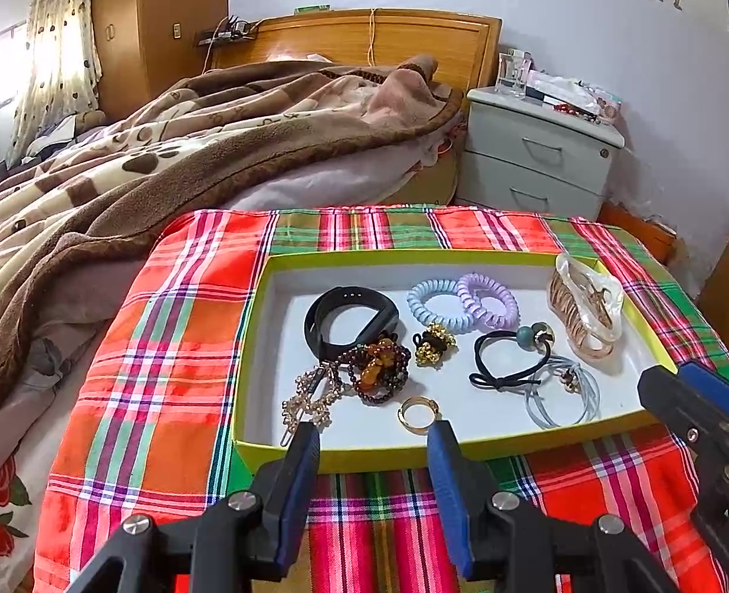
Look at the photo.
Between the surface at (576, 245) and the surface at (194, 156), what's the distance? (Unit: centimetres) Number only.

50.4

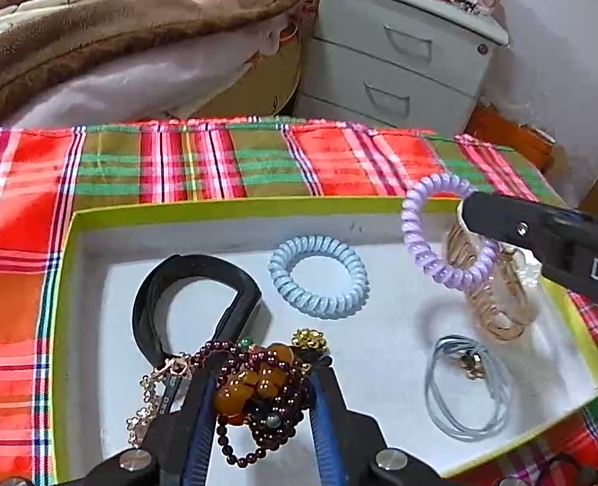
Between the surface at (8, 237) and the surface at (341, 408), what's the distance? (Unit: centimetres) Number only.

19.8

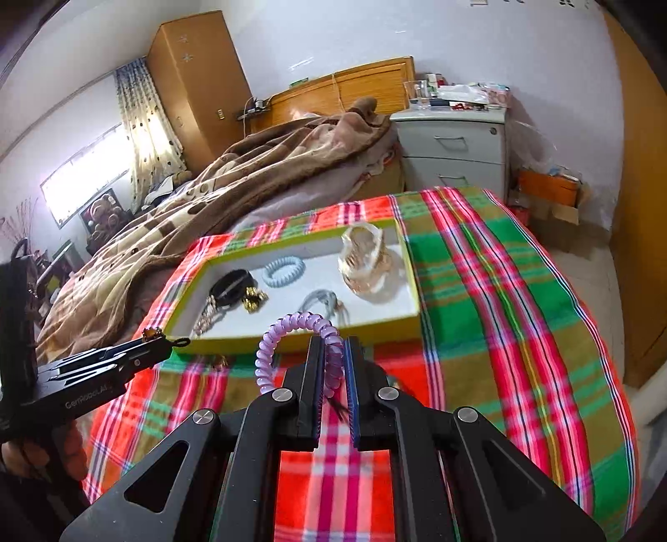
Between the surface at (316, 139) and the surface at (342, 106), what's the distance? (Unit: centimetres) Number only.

43.6

